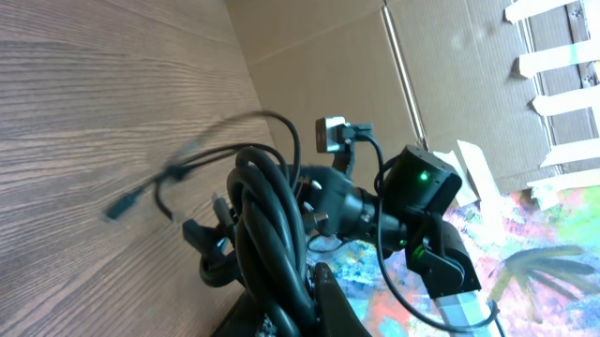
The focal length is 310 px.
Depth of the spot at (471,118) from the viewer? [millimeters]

Maybe 828 mm.

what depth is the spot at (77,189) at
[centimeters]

Roughly 36.8 cm from the viewpoint.

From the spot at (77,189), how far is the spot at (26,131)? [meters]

Approximately 0.081 m.

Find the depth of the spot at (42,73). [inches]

Its depth is about 14.4 in.

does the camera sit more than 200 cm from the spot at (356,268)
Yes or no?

no

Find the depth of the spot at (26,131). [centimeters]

It's roughly 33.5 cm from the lens.

